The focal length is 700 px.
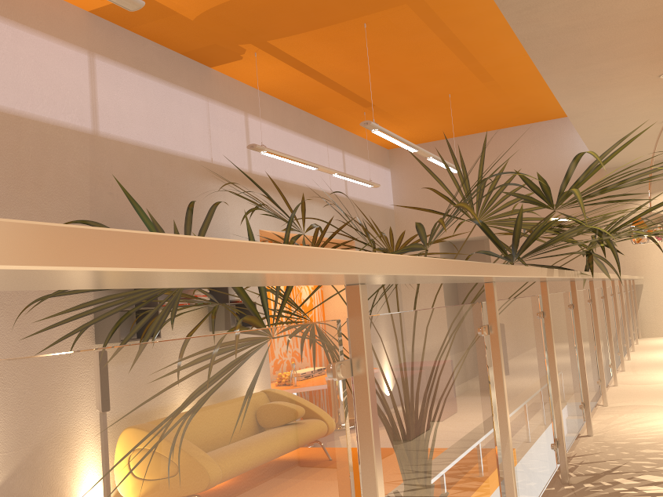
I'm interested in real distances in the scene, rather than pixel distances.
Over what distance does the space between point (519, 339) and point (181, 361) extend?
6.33 ft

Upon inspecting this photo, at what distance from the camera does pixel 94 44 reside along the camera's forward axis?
5.97m

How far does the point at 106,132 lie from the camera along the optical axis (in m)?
5.98

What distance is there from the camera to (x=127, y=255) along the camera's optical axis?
50 cm

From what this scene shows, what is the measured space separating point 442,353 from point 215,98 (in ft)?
20.6

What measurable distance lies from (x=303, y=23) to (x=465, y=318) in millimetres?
5170

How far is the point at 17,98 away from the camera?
5.20m

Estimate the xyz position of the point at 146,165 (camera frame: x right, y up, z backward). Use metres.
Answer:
(-1.68, 0.76, -6.39)

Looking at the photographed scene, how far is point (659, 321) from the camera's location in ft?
33.1

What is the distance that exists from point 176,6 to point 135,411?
5.79m

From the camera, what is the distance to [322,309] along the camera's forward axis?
1048 cm

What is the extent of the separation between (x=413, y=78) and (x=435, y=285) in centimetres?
429

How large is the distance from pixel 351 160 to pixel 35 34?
5.81 metres

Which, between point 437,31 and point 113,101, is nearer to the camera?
point 113,101

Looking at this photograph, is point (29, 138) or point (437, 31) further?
point (437, 31)

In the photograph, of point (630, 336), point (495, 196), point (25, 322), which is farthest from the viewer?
point (630, 336)

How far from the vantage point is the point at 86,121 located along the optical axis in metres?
5.79

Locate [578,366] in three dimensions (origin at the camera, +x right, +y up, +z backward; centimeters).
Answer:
(141, -67, -392)

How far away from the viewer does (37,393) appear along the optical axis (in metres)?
0.64

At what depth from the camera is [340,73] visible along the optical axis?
7.97 metres

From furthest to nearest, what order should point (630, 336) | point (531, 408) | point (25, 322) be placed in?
point (630, 336)
point (25, 322)
point (531, 408)

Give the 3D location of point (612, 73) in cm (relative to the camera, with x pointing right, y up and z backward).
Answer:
(237, 148, -578)

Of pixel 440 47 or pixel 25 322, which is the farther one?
pixel 440 47
